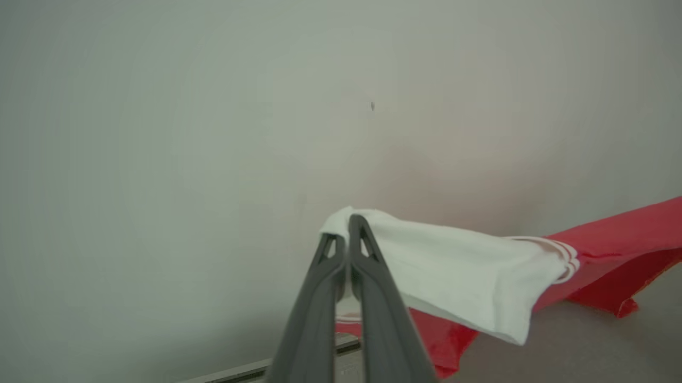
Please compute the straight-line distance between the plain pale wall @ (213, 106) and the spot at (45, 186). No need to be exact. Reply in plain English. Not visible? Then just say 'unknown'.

My estimate is 7 inches.

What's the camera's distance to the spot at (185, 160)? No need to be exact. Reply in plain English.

It's roughly 9 inches from the lens.

